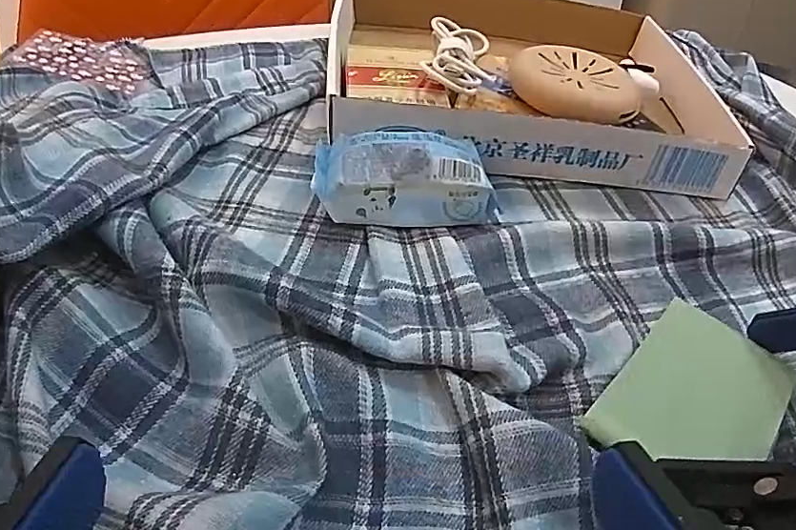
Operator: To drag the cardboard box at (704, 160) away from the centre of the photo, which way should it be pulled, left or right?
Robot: right
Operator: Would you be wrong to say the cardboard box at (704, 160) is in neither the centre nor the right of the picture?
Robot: yes
